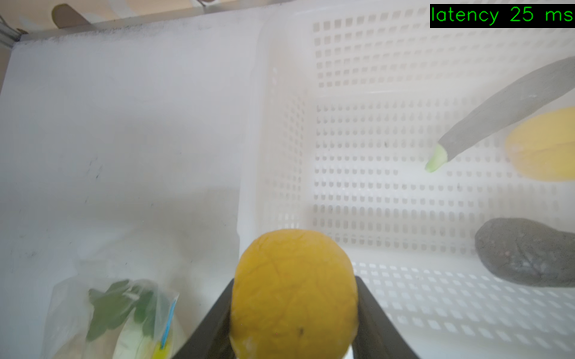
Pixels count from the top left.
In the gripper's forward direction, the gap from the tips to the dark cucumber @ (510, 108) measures 6 inches.
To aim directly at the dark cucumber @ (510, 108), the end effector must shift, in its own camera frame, up.
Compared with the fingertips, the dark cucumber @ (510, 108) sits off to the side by 8 inches to the right.
